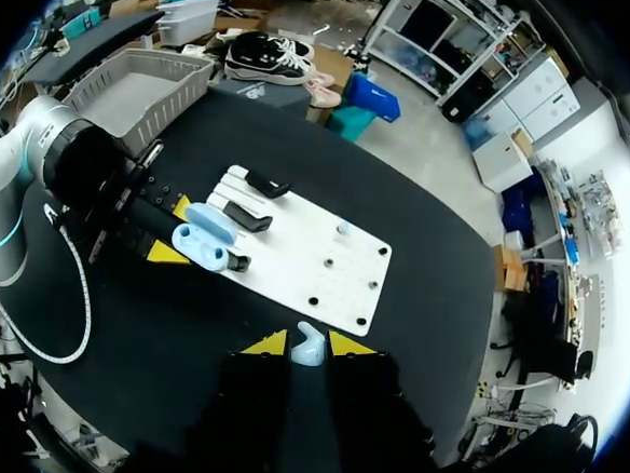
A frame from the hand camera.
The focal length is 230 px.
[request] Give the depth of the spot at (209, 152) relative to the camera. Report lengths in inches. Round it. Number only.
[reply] 13
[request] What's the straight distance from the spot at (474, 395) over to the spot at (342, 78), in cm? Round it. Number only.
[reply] 133
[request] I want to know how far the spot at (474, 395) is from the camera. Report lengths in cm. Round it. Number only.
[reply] 35
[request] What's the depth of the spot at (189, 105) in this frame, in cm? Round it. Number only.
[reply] 36
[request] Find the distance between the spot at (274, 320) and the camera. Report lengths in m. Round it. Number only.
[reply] 0.29
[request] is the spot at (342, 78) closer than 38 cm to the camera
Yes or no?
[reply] no
